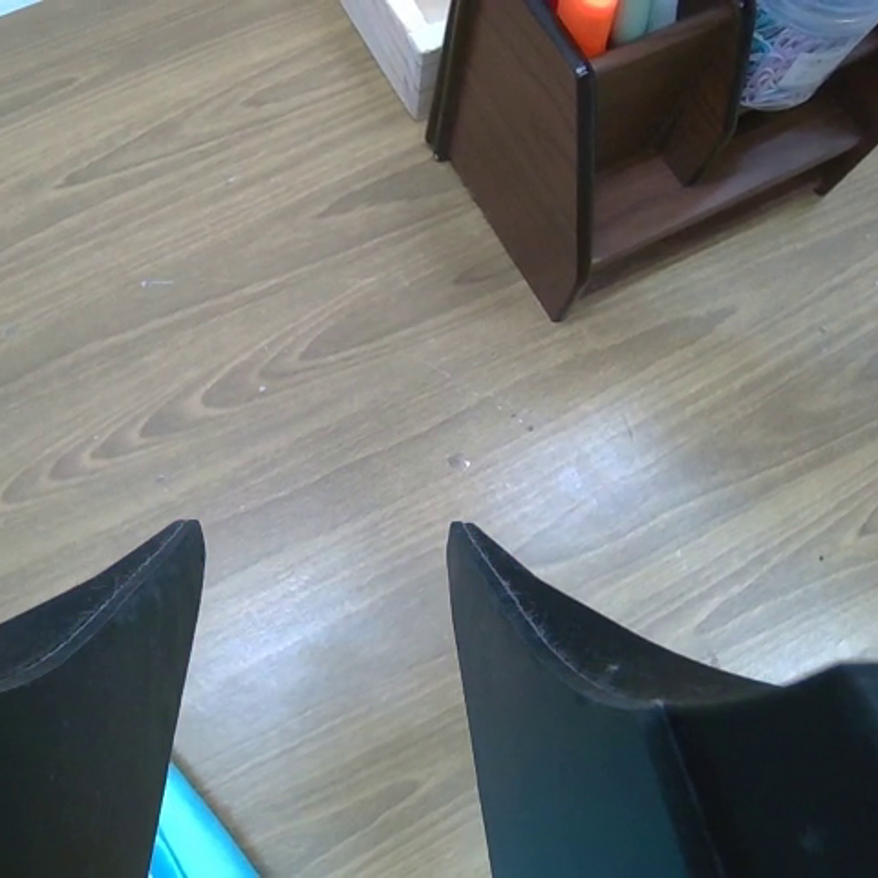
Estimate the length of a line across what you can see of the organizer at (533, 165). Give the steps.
Actual span ≈ 21.8 cm
Edge pixels: (450, 160), (858, 160)
Span in pixels = 858 - 450 = 408 px
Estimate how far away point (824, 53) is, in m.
0.292
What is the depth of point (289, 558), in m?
0.353
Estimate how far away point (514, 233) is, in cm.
38.2
